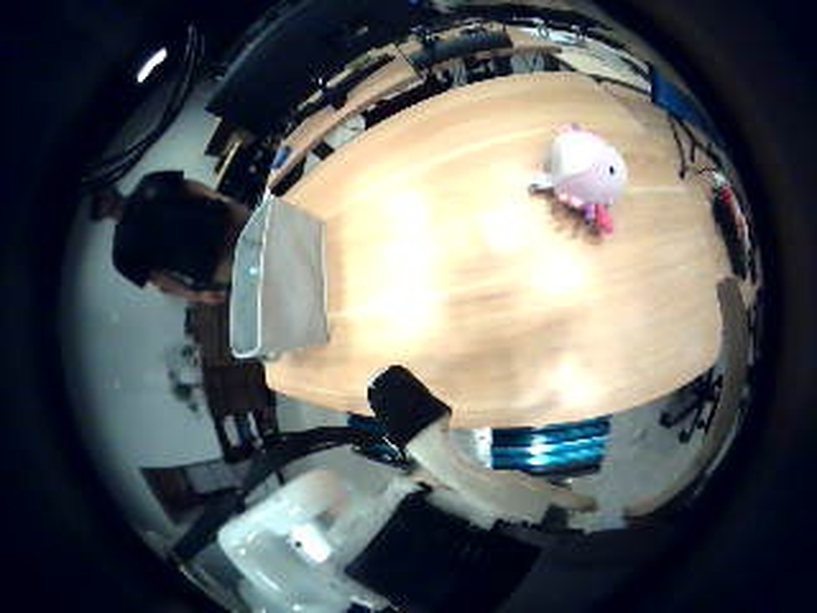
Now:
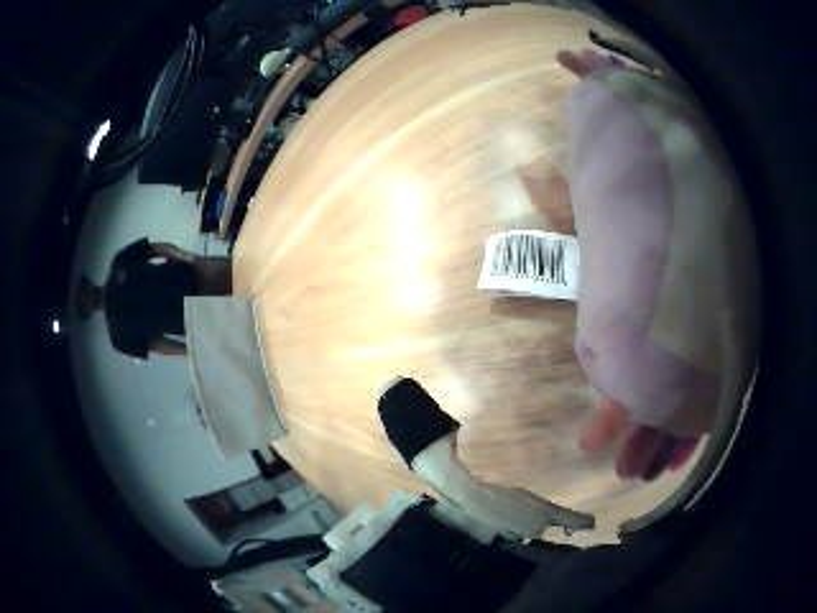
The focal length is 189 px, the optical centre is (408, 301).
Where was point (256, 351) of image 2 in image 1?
[320, 261]
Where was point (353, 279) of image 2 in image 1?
[463, 190]
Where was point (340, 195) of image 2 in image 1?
[454, 158]
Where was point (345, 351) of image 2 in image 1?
[452, 224]
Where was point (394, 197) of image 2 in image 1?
[488, 163]
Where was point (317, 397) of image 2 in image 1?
[408, 268]
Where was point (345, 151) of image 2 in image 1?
[456, 140]
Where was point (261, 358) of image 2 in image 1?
[323, 268]
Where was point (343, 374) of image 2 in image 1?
[446, 238]
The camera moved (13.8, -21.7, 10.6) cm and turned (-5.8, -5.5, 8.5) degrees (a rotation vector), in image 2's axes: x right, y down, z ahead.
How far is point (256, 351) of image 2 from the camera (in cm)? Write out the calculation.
In image 1: (320, 261)
Lens distortion: too large to triangulate
Depth ≈ 32.9 cm
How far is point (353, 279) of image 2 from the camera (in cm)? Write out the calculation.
In image 1: (463, 190)
Lens distortion: too large to triangulate
Depth ≈ 15.8 cm
